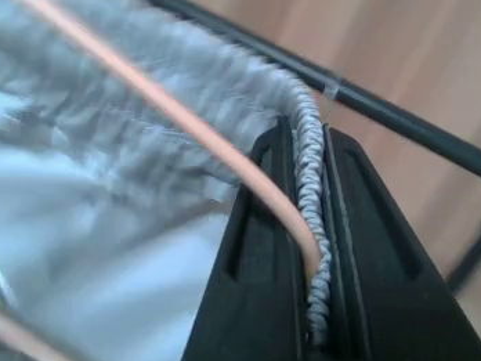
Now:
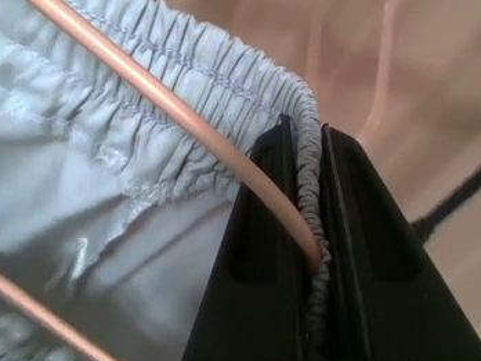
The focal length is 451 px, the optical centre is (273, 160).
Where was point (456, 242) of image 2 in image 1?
out of view
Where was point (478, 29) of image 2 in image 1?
[443, 188]
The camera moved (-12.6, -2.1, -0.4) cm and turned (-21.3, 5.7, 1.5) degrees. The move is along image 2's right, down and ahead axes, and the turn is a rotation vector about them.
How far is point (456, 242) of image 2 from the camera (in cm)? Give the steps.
Same point in image 1: out of view, so can't triangulate
Estimated depth ≈ 98.5 cm
